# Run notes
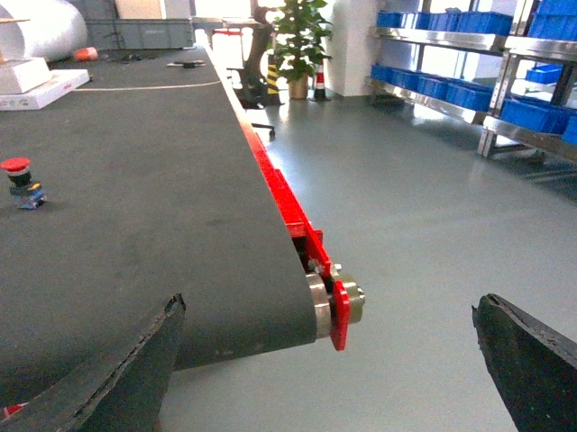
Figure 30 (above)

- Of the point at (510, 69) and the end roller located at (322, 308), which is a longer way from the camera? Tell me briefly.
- That's the point at (510, 69).
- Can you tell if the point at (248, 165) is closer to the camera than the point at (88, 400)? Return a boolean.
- false
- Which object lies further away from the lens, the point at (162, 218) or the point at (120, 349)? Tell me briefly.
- The point at (162, 218), it's more distant.
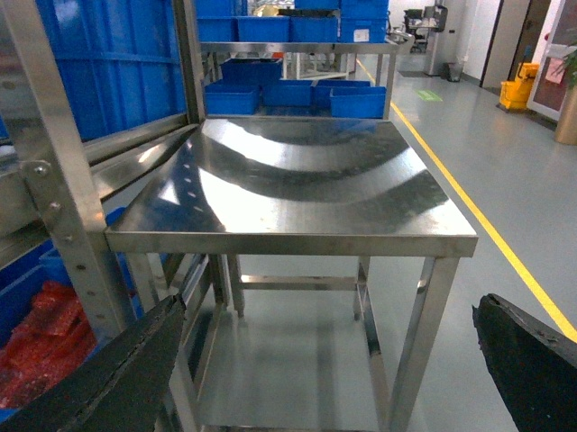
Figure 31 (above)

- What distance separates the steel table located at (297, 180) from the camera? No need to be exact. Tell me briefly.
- About 27 inches.
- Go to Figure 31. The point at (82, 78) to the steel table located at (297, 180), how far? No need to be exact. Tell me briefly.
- I'd say 19 inches.
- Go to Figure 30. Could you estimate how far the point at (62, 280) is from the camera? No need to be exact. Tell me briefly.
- Roughly 17 inches from the viewpoint.
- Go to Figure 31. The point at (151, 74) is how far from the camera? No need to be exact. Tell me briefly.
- Looks like 35 inches.
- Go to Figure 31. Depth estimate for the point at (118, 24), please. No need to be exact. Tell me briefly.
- It's 29 inches away.
